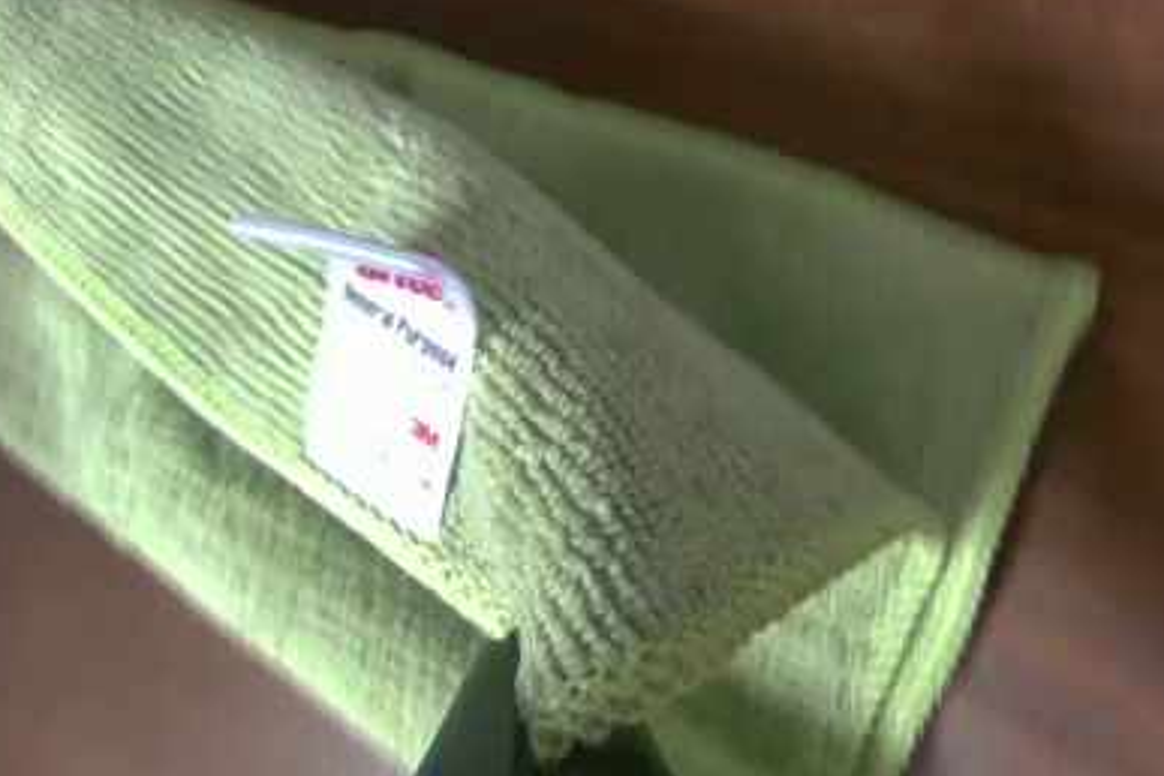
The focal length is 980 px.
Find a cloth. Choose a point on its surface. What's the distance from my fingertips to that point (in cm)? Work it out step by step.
Where the fingertips would meet: pixel (527, 714), depth: about 9.5 cm
Cloth: pixel (750, 326), depth: about 15.3 cm
Forward = object depth - fingertip depth = 15.3 - 9.5 = 5.8 cm
Right of the fingertips: about 3.5 cm
Down from the fingertips: about -4.0 cm
Total distance = sqrt(forward^2 + right^2 + down^2) = sqrt(5.8^2 + 3.5^2 + (-4.0)^2) = 7.9 cm
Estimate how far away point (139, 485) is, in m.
0.225
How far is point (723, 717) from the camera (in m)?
0.150
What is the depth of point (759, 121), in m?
0.158
